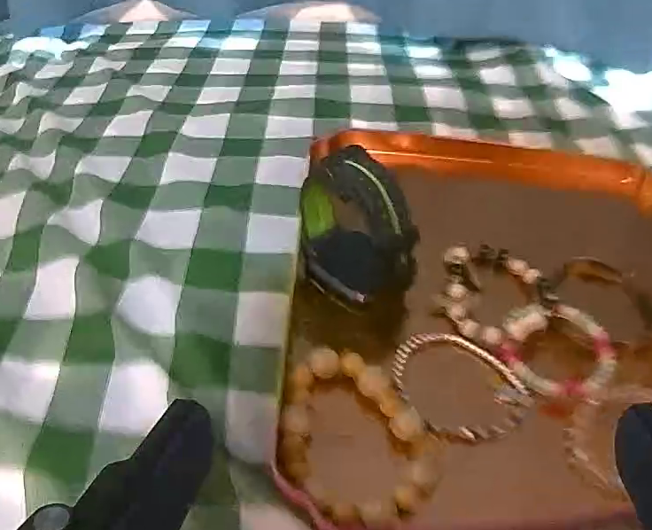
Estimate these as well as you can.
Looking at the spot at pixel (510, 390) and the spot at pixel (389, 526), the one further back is the spot at pixel (510, 390).
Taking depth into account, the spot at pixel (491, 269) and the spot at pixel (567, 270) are 4.2 cm apart.
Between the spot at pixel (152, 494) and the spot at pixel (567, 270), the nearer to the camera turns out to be the spot at pixel (152, 494).
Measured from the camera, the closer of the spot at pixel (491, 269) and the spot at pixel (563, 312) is the spot at pixel (563, 312).
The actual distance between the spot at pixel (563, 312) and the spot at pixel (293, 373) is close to 12.6 cm.
